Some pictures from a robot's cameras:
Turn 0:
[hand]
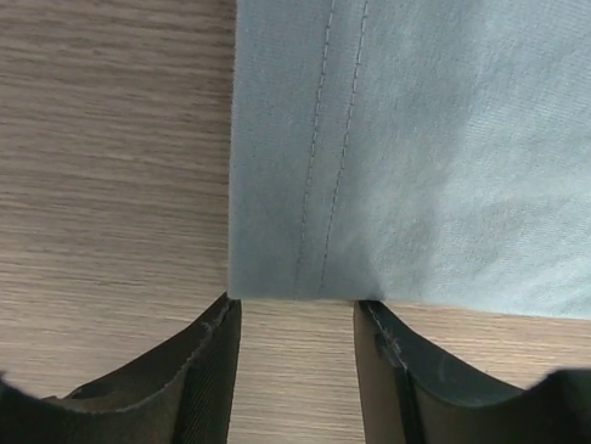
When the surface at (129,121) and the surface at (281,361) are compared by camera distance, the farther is the surface at (281,361).
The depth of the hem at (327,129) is eleven centimetres.
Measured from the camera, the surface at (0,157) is twelve centimetres away.
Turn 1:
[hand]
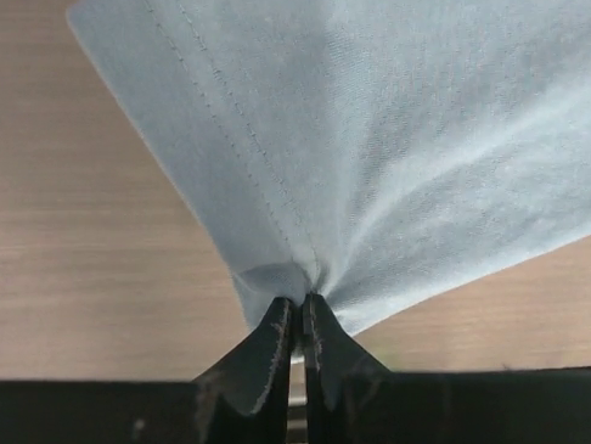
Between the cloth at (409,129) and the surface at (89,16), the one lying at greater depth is the cloth at (409,129).
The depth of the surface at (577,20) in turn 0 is nine centimetres.
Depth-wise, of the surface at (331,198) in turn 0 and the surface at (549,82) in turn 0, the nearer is the surface at (549,82) in turn 0.
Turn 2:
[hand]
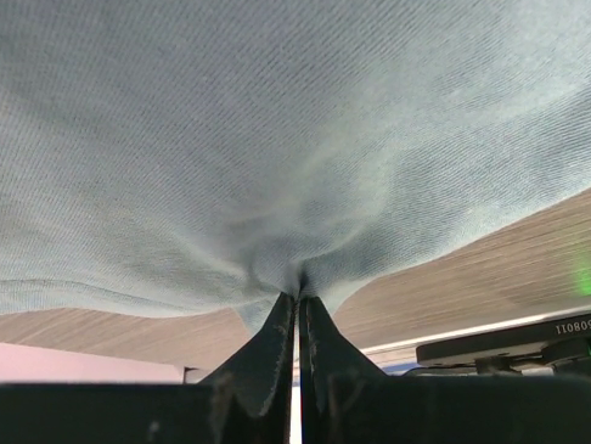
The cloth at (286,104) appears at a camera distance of eight centimetres.
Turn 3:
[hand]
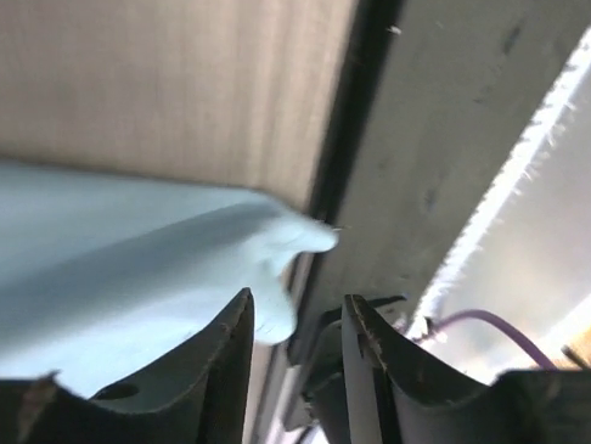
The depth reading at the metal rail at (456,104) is twenty-two centimetres.
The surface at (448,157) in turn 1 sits fifteen centimetres from the camera.
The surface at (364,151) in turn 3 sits twenty-two centimetres from the camera.
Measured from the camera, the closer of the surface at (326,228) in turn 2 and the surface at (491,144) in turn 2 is the surface at (491,144) in turn 2.
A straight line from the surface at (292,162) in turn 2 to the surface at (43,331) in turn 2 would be twenty centimetres long.
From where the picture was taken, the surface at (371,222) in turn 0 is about thirteen centimetres away.
